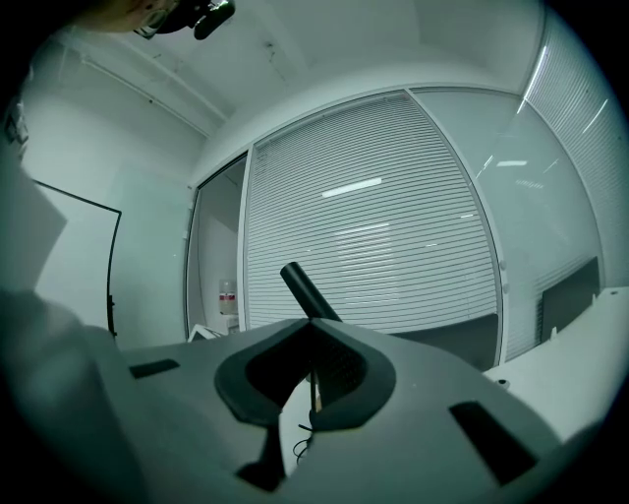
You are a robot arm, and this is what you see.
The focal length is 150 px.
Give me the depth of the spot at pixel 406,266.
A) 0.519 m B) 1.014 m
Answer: A)
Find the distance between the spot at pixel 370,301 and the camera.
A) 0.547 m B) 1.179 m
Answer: A)
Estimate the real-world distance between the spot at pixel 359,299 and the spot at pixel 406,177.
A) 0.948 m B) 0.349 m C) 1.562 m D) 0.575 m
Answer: D)
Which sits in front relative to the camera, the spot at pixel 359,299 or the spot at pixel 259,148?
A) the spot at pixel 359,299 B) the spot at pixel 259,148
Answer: A)
